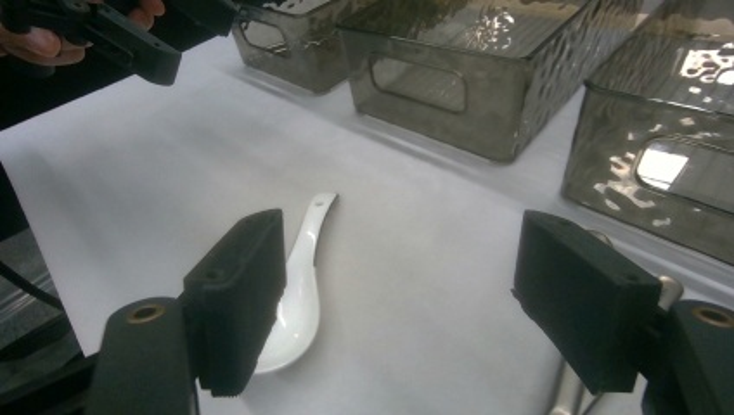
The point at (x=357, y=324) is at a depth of 20.0 centimetres.
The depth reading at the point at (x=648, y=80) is 27.5 centimetres.
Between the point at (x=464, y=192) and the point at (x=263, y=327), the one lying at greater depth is the point at (x=464, y=192).
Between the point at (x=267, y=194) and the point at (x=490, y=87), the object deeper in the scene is the point at (x=267, y=194).
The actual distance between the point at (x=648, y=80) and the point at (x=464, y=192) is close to 16.6 centimetres.
